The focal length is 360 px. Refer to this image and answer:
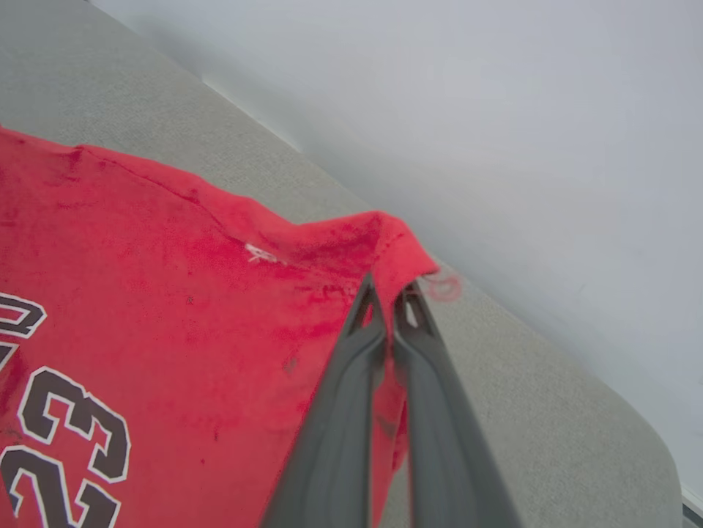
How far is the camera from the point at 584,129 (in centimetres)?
34.5

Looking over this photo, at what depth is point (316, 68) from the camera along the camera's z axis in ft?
1.663

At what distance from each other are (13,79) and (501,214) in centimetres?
60.0

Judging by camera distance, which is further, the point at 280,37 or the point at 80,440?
the point at 280,37

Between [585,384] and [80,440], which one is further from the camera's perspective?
[585,384]

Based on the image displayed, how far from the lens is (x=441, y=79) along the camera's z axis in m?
0.406

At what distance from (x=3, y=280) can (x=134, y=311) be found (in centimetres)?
9.5

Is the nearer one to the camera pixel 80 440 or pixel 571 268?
pixel 80 440

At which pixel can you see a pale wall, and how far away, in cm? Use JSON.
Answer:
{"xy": [576, 110], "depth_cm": 33.8}

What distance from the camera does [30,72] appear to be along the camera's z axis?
1.380 ft

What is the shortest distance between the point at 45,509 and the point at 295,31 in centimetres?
54.9

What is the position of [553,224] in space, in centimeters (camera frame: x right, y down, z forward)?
(25.8, -5.1, 43.4)

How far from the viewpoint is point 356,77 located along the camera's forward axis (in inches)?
18.72

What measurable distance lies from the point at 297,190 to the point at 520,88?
0.872 feet

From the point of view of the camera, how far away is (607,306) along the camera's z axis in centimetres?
45.9

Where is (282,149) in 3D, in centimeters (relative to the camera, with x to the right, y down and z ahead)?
(-8.5, -14.3, 45.1)

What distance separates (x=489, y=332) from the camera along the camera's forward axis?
374 mm

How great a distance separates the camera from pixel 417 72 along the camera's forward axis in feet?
1.373
